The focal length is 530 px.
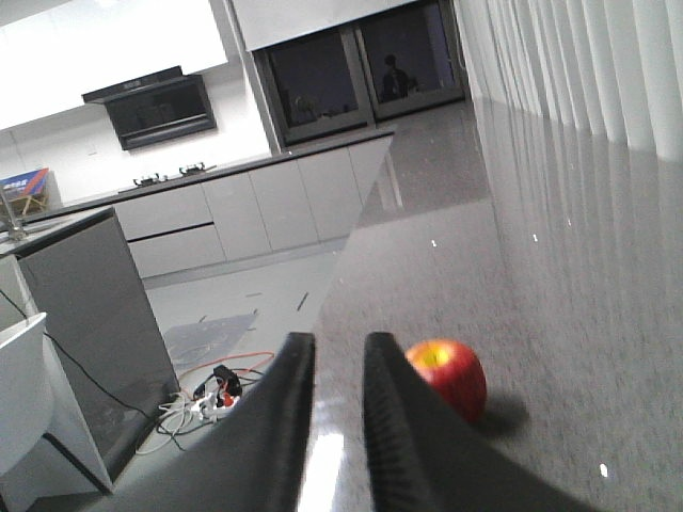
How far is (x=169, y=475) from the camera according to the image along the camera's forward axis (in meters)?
0.069

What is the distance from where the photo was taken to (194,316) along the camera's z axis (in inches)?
144.21

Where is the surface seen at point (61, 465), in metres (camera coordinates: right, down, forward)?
(-1.039, 0.848, 1.987)

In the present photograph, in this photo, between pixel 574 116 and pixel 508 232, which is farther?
pixel 574 116

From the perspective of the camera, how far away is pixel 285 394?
3.69 inches

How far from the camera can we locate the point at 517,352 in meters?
0.538

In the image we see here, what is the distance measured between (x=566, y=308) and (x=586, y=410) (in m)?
0.191

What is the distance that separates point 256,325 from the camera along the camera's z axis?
320.1 cm

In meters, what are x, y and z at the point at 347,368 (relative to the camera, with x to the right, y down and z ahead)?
(0.009, 0.147, 0.599)

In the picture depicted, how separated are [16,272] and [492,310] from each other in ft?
5.578

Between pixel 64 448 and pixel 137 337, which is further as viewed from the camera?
pixel 137 337

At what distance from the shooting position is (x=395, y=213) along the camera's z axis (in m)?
1.238

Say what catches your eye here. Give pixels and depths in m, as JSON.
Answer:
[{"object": "apple", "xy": [454, 380], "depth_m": 0.417}]

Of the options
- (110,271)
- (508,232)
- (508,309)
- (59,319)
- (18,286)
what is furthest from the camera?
(110,271)

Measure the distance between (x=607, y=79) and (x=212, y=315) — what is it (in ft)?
9.511

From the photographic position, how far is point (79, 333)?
6.573ft

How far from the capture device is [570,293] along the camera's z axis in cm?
63.2

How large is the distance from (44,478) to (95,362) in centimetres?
46.8
